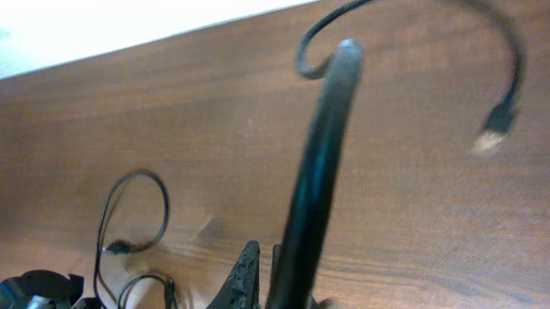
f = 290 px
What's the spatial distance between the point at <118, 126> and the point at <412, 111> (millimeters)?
Approximately 539 mm.
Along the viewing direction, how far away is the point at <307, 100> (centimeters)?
Approximately 44.3 cm.
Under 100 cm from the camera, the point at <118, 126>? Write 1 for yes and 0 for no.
1
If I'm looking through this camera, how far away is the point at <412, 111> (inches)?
Approximately 15.2 in.
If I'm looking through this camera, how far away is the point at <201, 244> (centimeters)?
Approximately 46.5 cm.
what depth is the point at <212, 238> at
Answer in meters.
Approximately 0.460 m.
